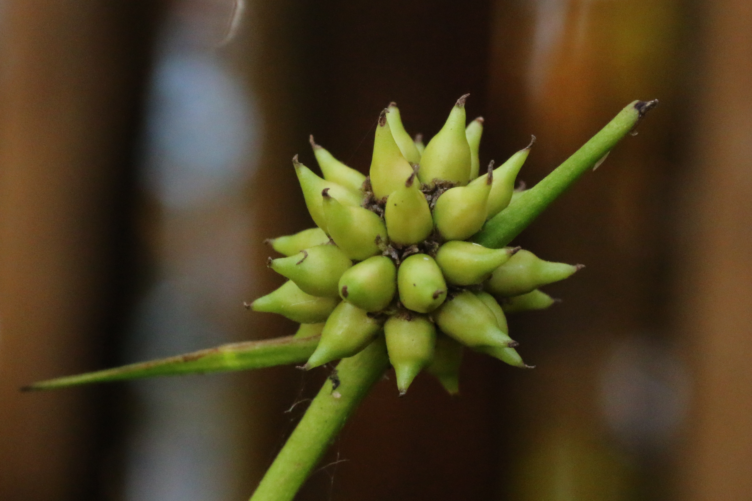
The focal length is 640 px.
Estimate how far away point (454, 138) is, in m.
0.044
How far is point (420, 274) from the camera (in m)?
0.040
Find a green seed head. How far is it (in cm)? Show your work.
Pixel: (409, 253)
Edge pixels: (249, 305), (526, 199)
Apparent size = √((526 - 249)² + (305 - 199)²) = 297 px
Physical size ≈ 2.0 cm
Distance = focal length × physical size / apparent size = 640 × 2.0 / 297 = 4.3 cm
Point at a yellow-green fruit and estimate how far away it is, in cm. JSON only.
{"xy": [526, 274], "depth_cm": 4.4}
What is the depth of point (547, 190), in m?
0.042
